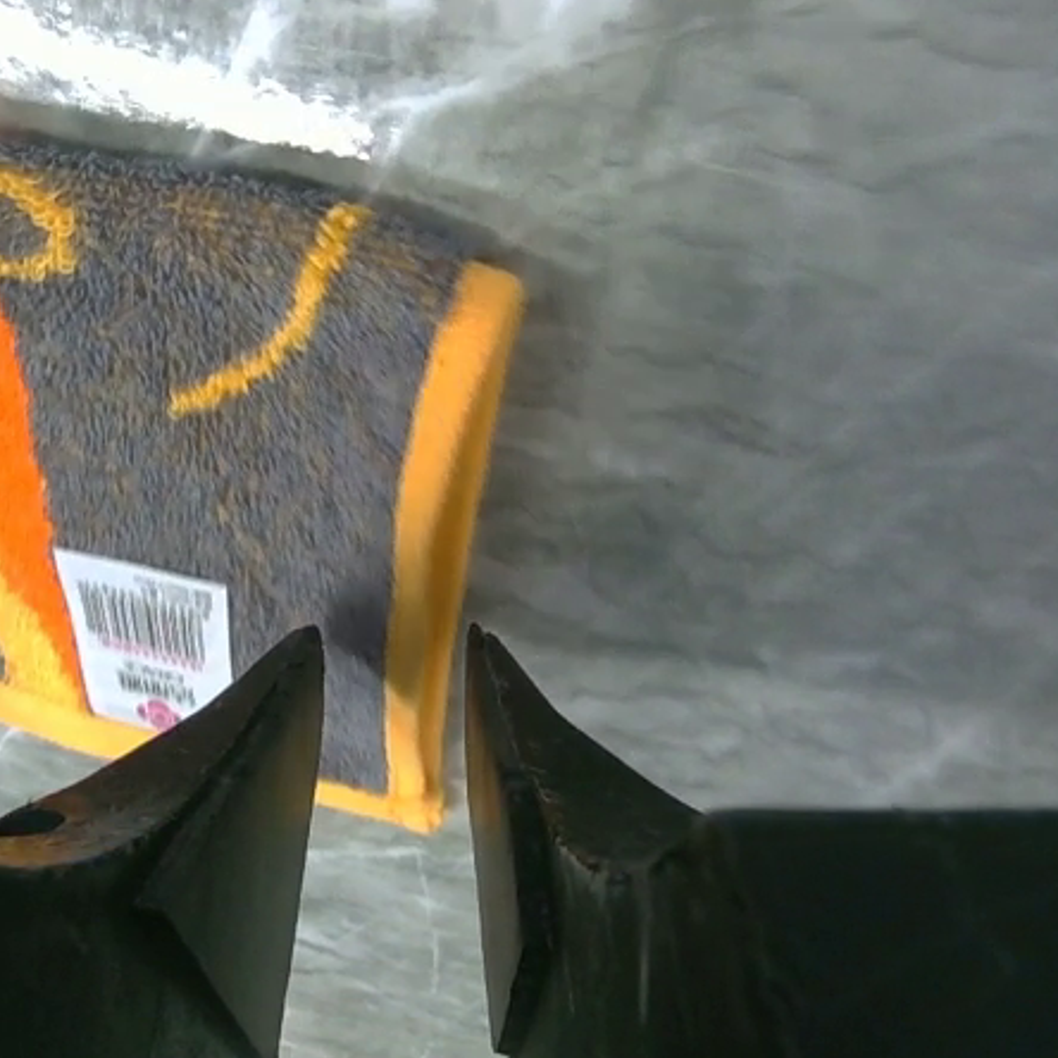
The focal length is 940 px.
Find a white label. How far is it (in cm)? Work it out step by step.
Pixel: (148, 625)
Opposite edges: (74, 631), (230, 666)
Span in the image = √((230 - 74)² + (666 - 631)²) = 160 px
Real span ≈ 2.9 cm
Depth = focal length × real span / span in the image = 940 × 2.9 / 160 = 17.0 cm
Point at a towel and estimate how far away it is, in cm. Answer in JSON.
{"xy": [27, 427], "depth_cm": 13.9}
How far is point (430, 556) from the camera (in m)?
0.14
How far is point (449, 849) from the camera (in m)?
0.20
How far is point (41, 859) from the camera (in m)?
0.06
